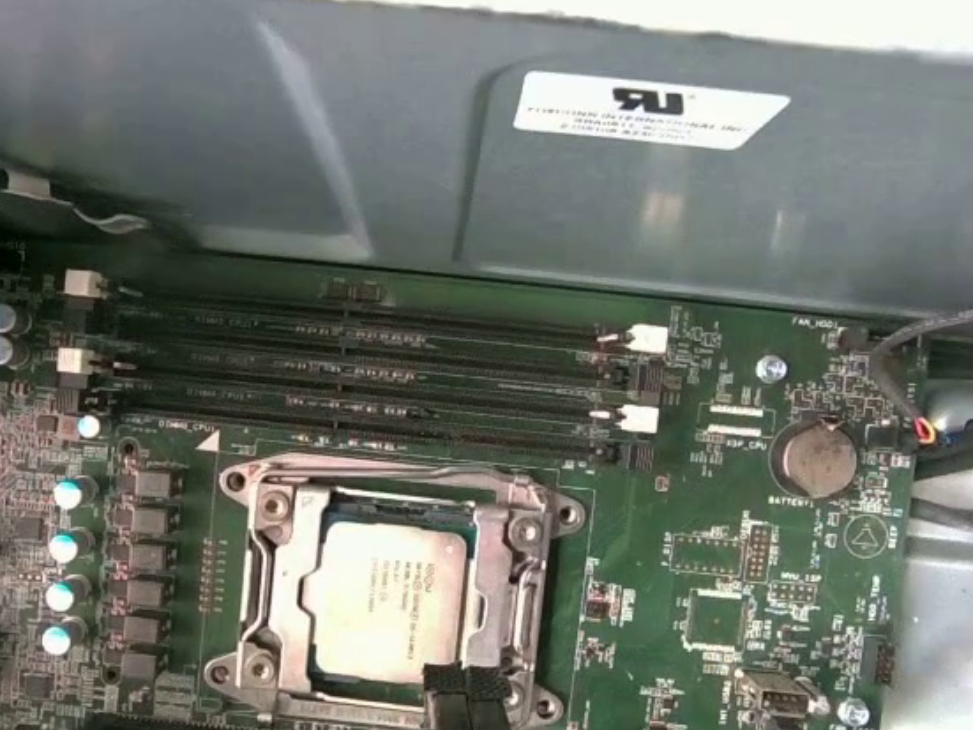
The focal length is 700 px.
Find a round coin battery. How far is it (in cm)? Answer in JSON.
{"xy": [825, 458], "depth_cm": 19.2}
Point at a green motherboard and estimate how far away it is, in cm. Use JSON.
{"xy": [707, 614], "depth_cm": 20.1}
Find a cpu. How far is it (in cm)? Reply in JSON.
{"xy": [385, 594], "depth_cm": 19.4}
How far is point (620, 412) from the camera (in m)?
0.186
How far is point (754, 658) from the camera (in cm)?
20.2
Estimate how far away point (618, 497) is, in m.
0.200
